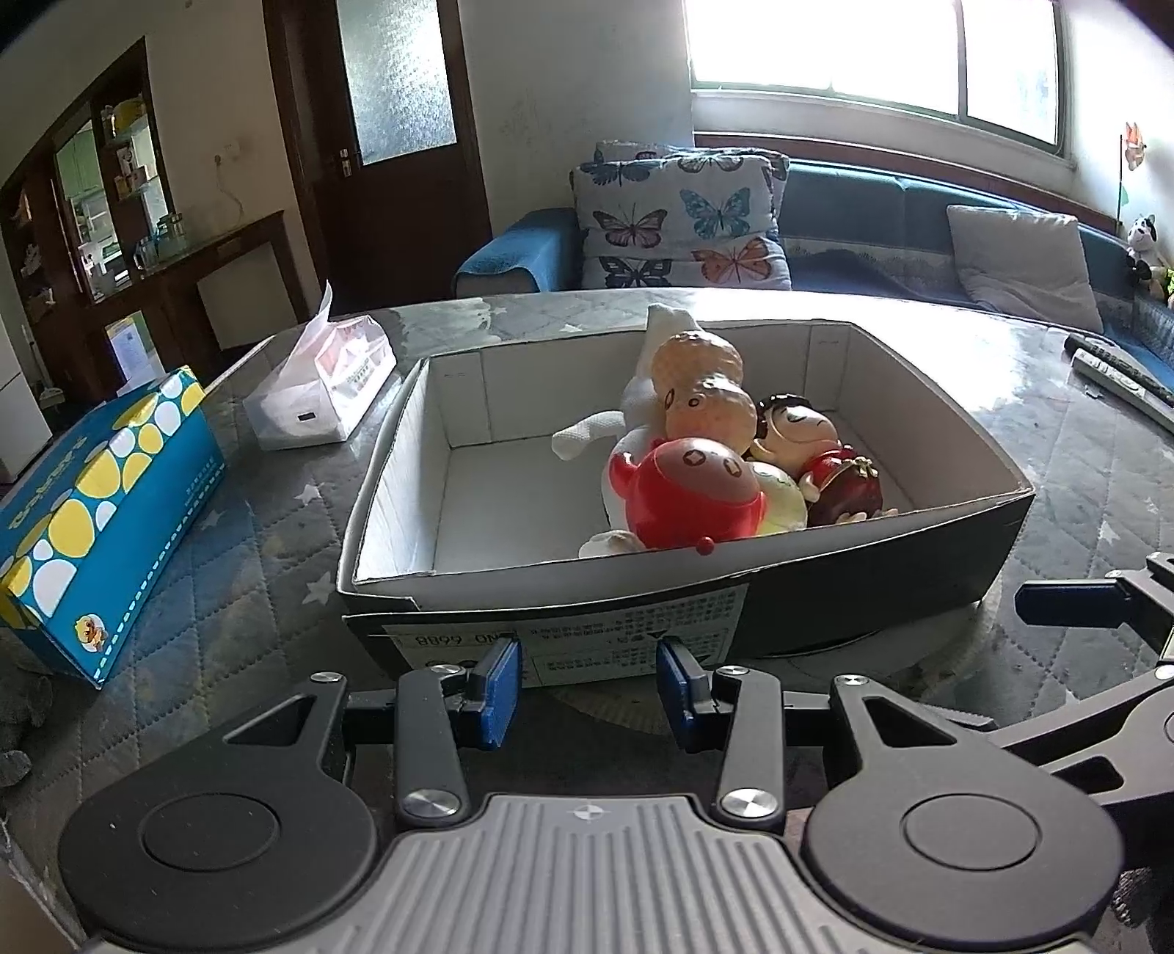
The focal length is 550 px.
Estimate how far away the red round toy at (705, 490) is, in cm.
18.6
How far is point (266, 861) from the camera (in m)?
0.04
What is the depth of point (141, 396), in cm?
28.8
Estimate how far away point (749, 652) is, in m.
0.21
